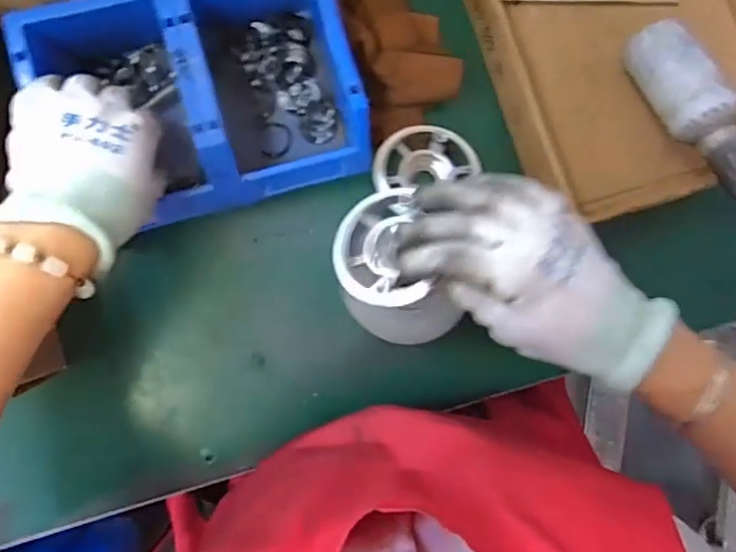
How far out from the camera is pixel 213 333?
461 mm

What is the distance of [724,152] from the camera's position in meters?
0.409

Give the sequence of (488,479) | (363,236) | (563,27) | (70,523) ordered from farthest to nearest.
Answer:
(563,27), (70,523), (363,236), (488,479)

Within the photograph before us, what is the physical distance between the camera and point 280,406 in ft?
1.531

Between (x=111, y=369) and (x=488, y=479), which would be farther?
(x=111, y=369)

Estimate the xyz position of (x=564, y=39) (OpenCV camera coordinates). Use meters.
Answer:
(0.170, -0.205, 0.486)

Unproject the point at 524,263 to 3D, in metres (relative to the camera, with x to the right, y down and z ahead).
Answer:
(0.081, -0.008, 0.302)

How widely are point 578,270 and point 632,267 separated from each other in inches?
16.30

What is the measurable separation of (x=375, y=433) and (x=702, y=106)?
32.4cm

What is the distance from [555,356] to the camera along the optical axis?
0.329 metres

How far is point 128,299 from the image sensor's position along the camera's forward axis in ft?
1.467

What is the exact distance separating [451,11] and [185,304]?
34.4 centimetres

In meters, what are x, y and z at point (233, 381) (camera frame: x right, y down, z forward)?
(-0.104, 0.080, 0.462)

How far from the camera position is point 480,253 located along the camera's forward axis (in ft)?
1.029

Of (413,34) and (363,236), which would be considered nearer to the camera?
(363,236)

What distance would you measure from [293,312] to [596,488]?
25.6cm

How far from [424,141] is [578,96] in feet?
0.491

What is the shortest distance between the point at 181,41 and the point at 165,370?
0.795 ft

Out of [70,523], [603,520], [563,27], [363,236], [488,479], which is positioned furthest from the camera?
[563,27]

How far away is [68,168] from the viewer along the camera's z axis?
1.075 ft

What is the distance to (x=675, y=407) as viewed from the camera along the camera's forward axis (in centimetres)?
32.2

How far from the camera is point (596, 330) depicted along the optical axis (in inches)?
12.15
